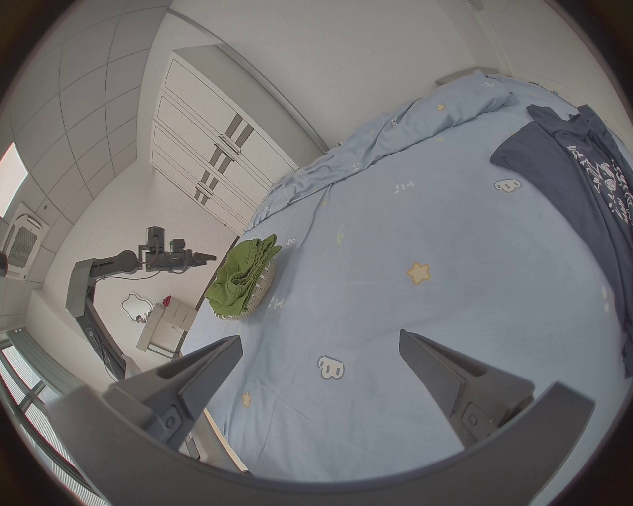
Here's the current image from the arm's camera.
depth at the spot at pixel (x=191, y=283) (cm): 256.7
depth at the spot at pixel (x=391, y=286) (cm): 25.7
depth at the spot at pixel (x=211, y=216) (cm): 227.1
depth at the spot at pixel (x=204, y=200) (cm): 196.4
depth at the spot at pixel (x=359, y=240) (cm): 37.1
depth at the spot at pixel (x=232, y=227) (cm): 233.0
